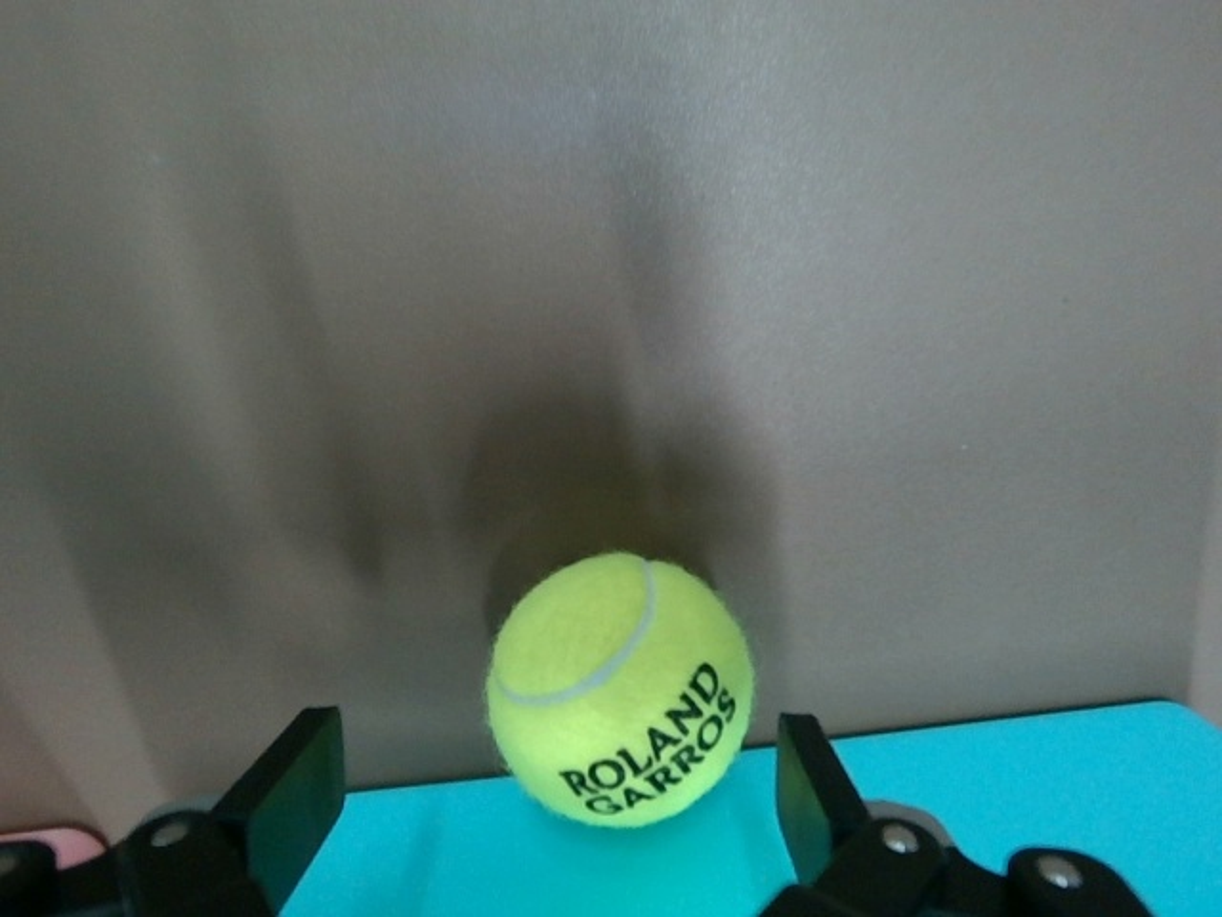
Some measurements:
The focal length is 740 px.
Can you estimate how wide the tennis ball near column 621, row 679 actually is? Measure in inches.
2.5
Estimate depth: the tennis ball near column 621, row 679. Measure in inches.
6.4
